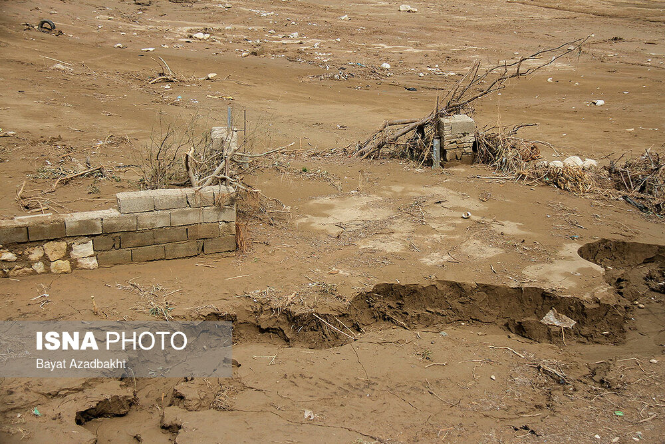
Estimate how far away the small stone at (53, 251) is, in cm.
546.1
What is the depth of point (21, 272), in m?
5.387
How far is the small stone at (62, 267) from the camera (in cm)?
552.0
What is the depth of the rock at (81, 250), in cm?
555.9
